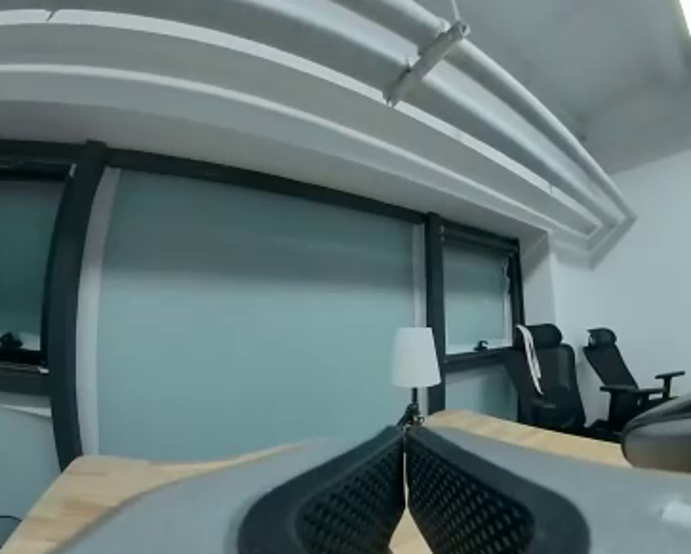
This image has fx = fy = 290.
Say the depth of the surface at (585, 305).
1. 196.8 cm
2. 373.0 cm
1
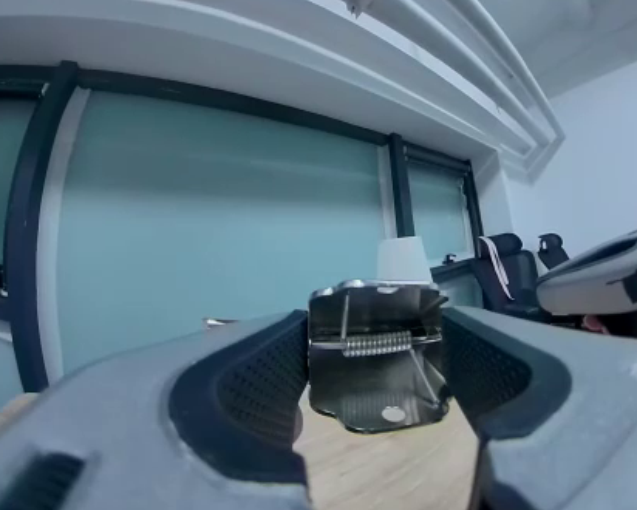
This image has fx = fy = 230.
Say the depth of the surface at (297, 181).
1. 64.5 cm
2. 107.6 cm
2
